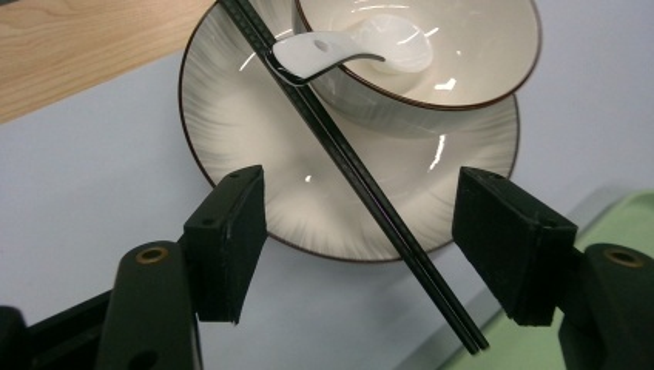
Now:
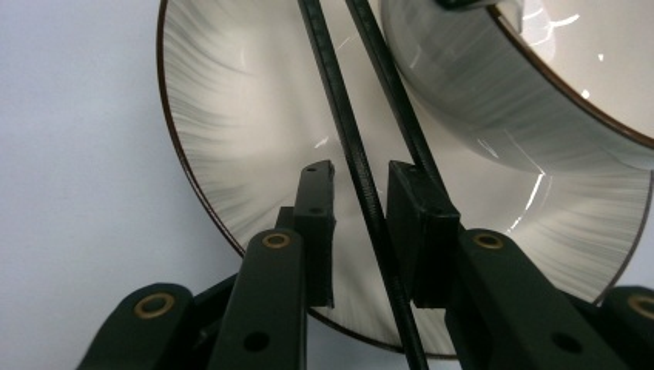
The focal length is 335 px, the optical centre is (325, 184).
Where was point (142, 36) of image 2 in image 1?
[166, 119]
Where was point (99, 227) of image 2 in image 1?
[168, 239]
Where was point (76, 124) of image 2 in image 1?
[140, 182]
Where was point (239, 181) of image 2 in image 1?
hidden
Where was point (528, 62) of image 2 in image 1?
[366, 85]
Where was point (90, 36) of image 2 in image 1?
[136, 127]
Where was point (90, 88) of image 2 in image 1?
[143, 159]
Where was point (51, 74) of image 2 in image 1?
[120, 156]
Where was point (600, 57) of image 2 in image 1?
[458, 53]
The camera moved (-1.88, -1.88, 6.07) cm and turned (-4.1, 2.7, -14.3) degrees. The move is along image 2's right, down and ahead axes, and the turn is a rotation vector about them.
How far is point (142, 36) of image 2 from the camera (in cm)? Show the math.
Same point in image 1: (166, 119)
Lens distortion: small
Corrected for the turn = (166, 119) rotated by (4.1, -2.7, 14.3) degrees = (168, 51)
Shift in x = 168 - 142 = 26 px
Pixels from centre = 168 - 325 = -157 px
Depth = (focal length × move right - pixels from centre × move ahead) / shift = (335 × (-1.88) - (-157) × 6.07) / 26 = (-629.8 - (-952.99)) / 26 = 323.19 / 26 = 12.4 cm
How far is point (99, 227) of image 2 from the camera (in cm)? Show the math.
Same point in image 1: (168, 239)
Lens distortion: small
Corrected for the turn = (168, 239) rotated by (4.1, -2.7, 14.3) degrees = (143, 173)
Shift in y = 173 - 227 = -54 px
Pixels from centre = 173 - 184 = -11 px
Depth = (focal length × move down - pixels from centre × move ahead) / shift = (335 × (-1.88) - (-11) × 6.07) / (-54) = (-629.8 - (-66.77)) / (-54) = -563.03 / (-54) = 10.4 cm
